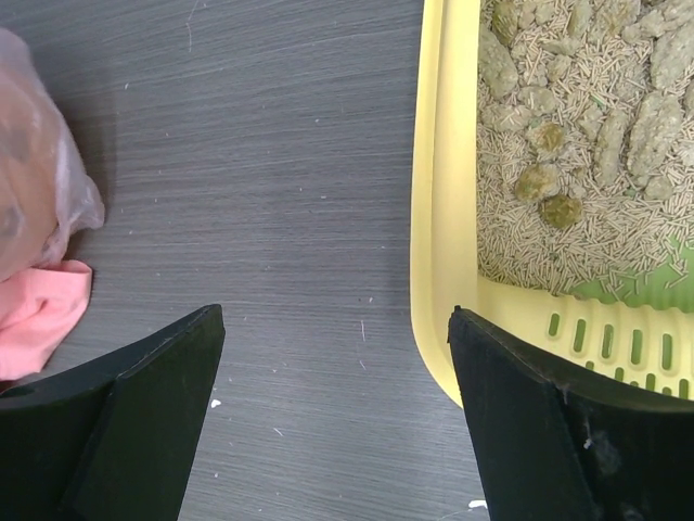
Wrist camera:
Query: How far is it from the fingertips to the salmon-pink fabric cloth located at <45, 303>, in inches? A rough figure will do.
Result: around 16 inches
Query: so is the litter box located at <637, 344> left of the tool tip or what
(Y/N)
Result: N
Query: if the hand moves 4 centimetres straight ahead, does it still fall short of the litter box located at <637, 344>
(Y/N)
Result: N
